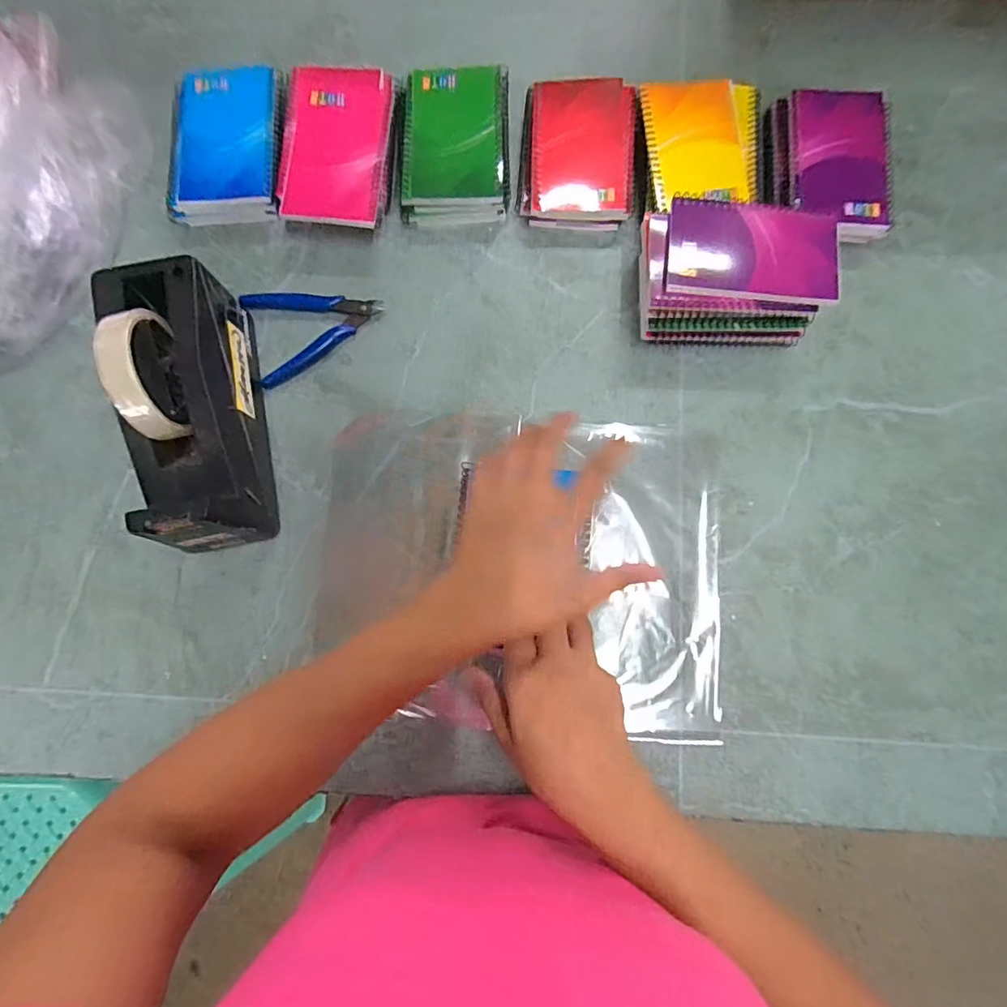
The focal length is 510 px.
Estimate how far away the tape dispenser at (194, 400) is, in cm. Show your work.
Opposite edges: (160, 258), (209, 551)
Actual size ≈ 22.8 cm
Size in the image = √((209 - 160)² + (551 - 258)²) = 297 px
Depth = focal length · actual size / size in the image = 510 · 22.8 / 297 = 39.2 cm
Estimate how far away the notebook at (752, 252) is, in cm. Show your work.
Opposite edges: (666, 243), (839, 260)
Actual size ≈ 13.6 cm
Size in the image = √((839 - 666)² + (260 - 243)²) = 174 px
Depth = focal length · actual size / size in the image = 510 · 13.6 / 174 = 39.9 cm
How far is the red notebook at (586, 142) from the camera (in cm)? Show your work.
Opposite edges: (579, 78), (579, 222)
Actual size ≈ 13.0 cm
Size in the image = 222 - 78 = 144 px
Depth = focal length · actual size / size in the image = 510 · 13.0 / 144 = 46.0 cm
